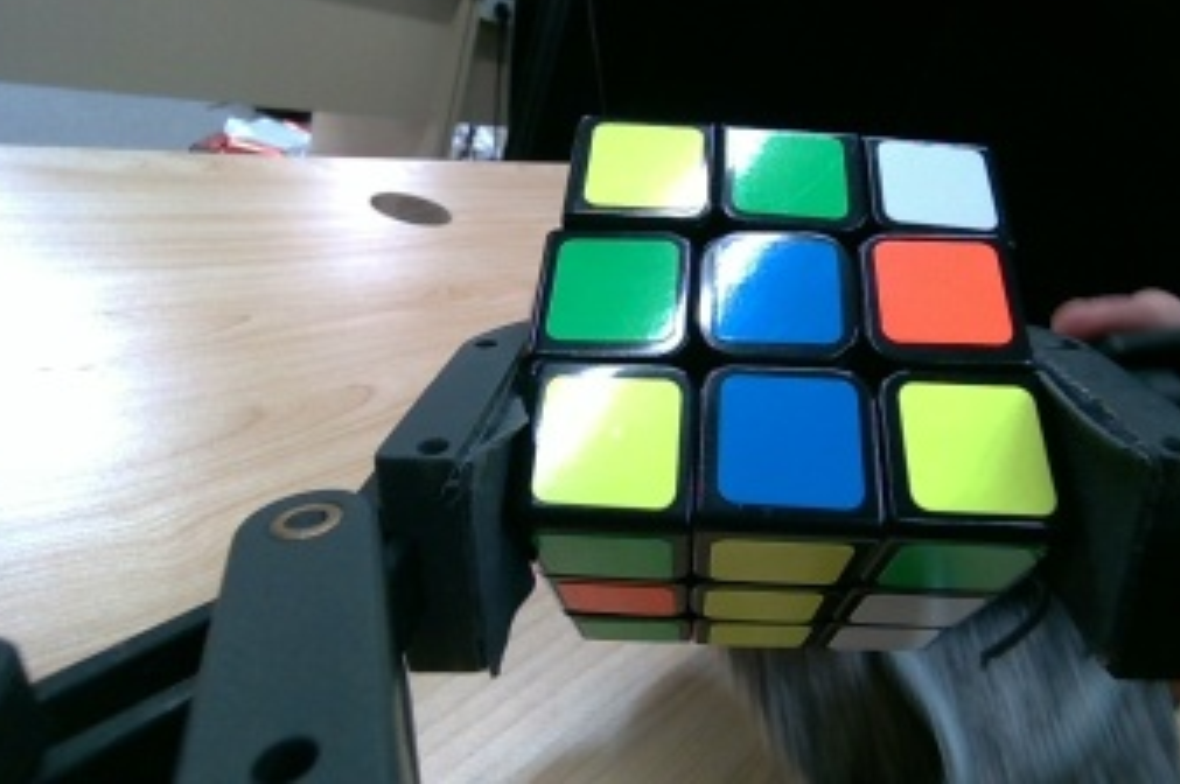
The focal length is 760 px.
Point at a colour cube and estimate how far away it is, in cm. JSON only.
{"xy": [789, 495], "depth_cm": 7.8}
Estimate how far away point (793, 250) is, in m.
0.093
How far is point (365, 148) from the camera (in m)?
1.946
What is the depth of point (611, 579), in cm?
9.0
